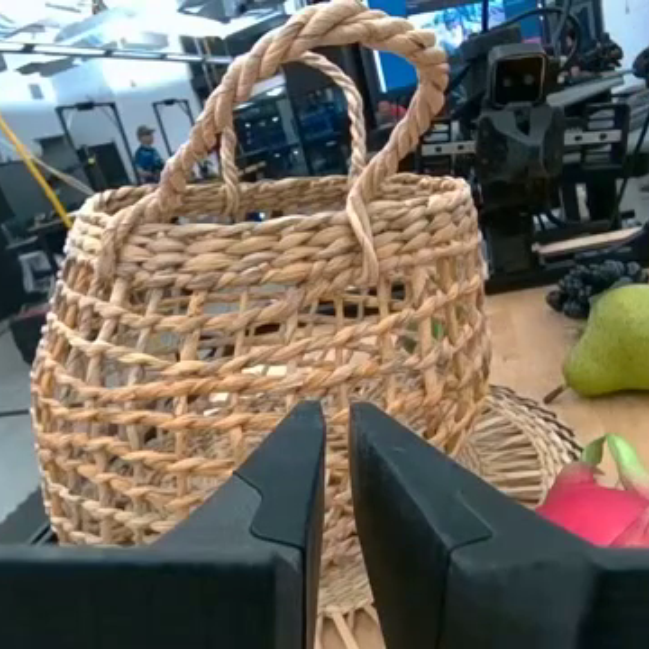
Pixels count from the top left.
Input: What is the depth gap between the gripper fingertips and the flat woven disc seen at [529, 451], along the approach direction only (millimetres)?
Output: ~239 millimetres
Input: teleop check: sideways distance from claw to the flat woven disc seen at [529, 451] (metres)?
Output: 0.154 metres to the right
